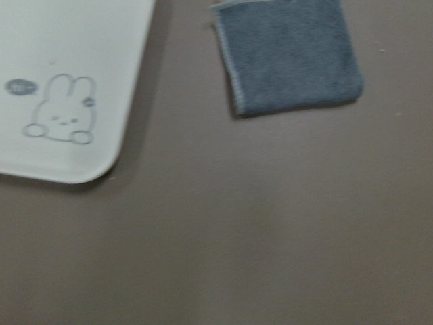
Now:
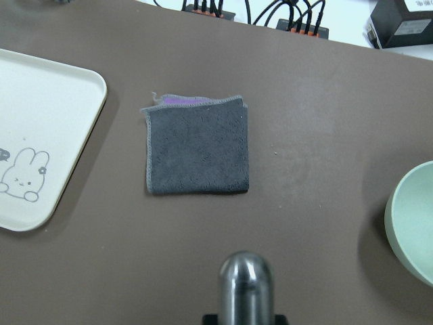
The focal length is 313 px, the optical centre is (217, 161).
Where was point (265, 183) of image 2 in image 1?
[378, 89]
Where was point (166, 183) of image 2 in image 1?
[262, 99]
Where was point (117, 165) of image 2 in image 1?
[188, 85]
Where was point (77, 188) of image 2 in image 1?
[142, 120]
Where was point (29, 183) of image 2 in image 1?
[74, 120]
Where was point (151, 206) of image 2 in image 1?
[245, 132]
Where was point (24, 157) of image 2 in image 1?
[58, 87]
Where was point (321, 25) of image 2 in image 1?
out of view
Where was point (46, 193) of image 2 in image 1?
[103, 131]
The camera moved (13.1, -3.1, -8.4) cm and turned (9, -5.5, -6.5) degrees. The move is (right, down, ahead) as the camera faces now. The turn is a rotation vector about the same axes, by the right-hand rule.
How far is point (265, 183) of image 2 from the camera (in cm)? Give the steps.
Match in image 1: (378, 89)
Lens distortion: small
Corrected for the turn = (378, 89) rotated by (-9, 5.5, 6.5) degrees = (419, 158)
Parallax in x = 419 − 265 = 154 px
Pixels from centre = 419 − 217 = 202 px
Depth = (focal length × move right − pixels from centre × move ahead) / parallax = (313 × 13.1 − 202 × (-8.4)) / 154 = (4100.3 − (-1696.8)) / 154 = 5797.1 / 154 = 37.6 cm
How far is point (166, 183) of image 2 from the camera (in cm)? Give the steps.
Match in image 1: (262, 99)
Lens distortion: small
Corrected for the turn = (262, 99) rotated by (-9, 5.5, 6.5) degrees = (296, 155)
Parallax in x = 296 − 166 = 130 px
Pixels from centre = 296 − 217 = 79 px
Depth = (focal length × move right − pixels from centre × move ahead) / parallax = (313 × 13.1 − 79 × (-8.4)) / 130 = (4100.3 − (-663.6)) / 130 = 4763.9 / 130 = 36.6 cm
